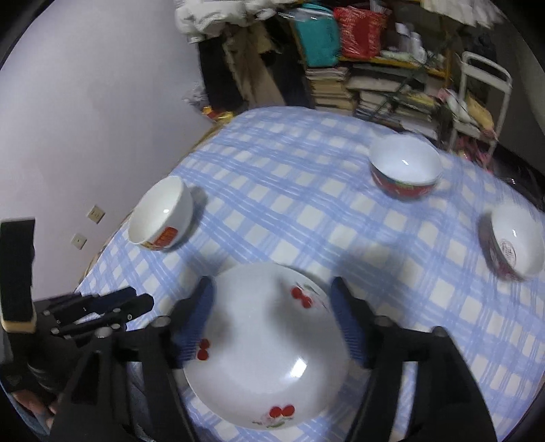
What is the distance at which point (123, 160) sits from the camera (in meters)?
0.921

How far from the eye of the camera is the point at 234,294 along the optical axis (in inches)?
9.47

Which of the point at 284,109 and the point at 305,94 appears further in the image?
the point at 305,94

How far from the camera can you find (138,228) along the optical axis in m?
0.324

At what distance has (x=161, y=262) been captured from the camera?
0.315 metres

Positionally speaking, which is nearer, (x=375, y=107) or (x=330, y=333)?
(x=330, y=333)

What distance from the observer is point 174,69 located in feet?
2.797

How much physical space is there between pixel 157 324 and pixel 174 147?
4.233 ft

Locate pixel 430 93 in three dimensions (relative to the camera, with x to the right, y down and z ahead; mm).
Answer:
(698, -584, 586)

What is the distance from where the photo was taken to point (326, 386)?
15.2cm

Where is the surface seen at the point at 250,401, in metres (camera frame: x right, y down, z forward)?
(-0.023, 0.190, 0.167)

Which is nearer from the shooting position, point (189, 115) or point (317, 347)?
point (317, 347)

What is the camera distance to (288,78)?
93.4 cm

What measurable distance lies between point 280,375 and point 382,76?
3.601 feet

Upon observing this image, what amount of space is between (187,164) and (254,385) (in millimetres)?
477

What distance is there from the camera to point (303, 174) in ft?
1.057

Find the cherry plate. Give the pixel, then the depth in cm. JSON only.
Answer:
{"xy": [269, 343], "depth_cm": 20.4}

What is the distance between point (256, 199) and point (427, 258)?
0.838ft
